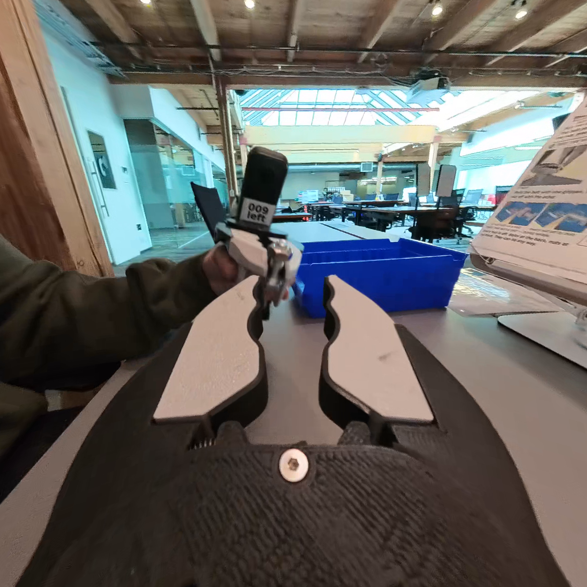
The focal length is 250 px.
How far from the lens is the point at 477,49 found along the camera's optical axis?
4.23 meters

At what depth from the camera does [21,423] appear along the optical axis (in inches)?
10.01

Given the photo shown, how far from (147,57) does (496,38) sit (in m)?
5.62

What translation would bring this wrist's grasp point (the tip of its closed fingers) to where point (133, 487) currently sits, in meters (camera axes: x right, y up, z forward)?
(-0.032, -0.047, -0.095)

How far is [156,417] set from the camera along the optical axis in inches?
2.46

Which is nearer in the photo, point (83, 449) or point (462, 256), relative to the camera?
point (83, 449)

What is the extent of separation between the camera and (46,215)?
2.039 feet

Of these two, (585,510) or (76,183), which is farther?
(76,183)

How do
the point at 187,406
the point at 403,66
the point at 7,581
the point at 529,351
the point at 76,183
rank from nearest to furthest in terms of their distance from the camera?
the point at 187,406 < the point at 7,581 < the point at 529,351 < the point at 76,183 < the point at 403,66

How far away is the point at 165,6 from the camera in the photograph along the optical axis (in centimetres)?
323.6

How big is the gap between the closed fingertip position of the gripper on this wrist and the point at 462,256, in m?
0.41

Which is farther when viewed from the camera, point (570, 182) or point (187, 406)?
point (570, 182)

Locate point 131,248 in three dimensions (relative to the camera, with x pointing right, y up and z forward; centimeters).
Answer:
(-297.4, 82.5, 450.7)

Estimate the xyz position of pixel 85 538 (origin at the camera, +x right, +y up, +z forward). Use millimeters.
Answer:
(-35, -41, 41)

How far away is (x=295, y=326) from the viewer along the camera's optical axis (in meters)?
0.41

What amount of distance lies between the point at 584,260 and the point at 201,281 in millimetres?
423

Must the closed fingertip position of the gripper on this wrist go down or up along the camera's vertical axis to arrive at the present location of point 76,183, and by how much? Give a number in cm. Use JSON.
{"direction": "up", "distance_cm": 30.5}

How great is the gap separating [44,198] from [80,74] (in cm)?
466.7

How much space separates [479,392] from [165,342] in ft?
1.29

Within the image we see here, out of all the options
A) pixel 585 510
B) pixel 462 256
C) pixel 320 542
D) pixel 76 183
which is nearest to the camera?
pixel 320 542

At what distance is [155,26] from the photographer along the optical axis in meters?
3.55

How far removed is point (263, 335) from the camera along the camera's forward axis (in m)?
0.39

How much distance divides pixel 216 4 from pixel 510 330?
5.00 meters

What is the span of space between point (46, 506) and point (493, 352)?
47.0 centimetres

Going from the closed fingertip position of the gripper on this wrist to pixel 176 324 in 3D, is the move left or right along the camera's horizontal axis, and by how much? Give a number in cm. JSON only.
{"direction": "left", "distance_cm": 14.3}

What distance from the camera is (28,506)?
0.562ft

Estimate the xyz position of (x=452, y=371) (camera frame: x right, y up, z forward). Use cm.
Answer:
(19.0, -9.3, 29.5)
